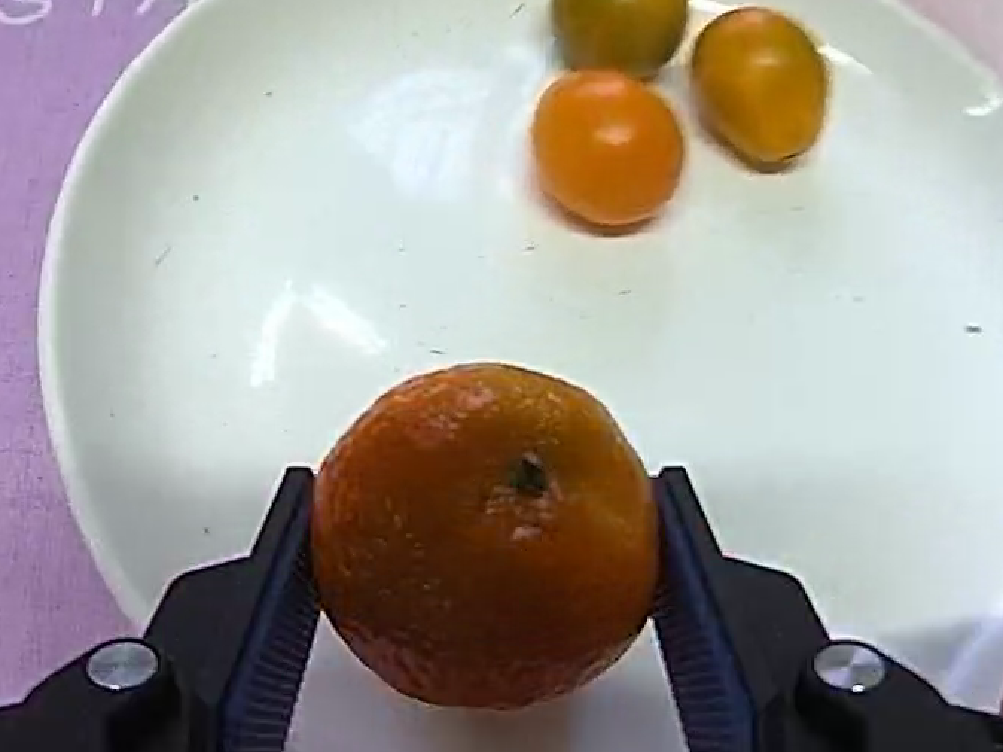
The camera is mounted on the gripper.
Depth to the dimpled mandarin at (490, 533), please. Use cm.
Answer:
roughly 10.0 cm
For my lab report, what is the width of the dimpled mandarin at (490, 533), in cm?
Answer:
roughly 4.2 cm
